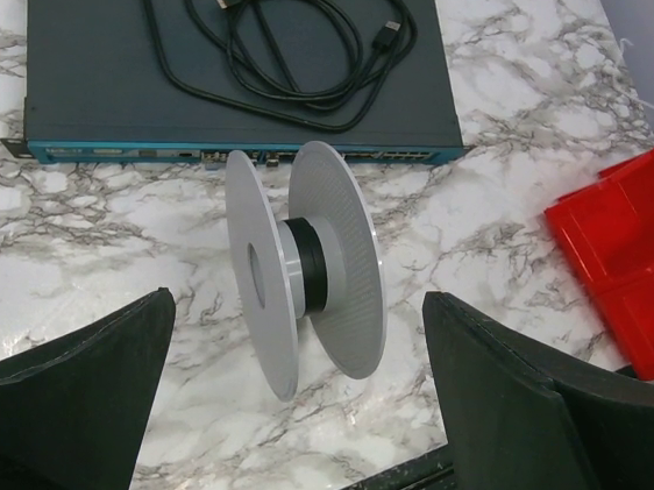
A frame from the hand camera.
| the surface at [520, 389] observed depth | 8.2 cm |
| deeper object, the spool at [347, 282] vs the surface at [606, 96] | The surface at [606, 96] |
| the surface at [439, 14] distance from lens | 62.0 cm |
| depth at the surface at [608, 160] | 65.7 cm |
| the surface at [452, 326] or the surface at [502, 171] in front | The surface at [452, 326] |
